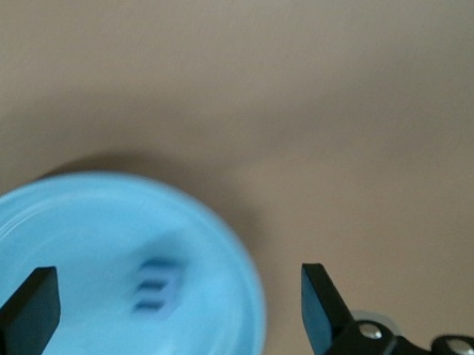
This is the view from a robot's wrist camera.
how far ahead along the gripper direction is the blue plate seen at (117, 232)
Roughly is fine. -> around 83 millimetres
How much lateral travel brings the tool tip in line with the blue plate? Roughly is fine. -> left 42 millimetres
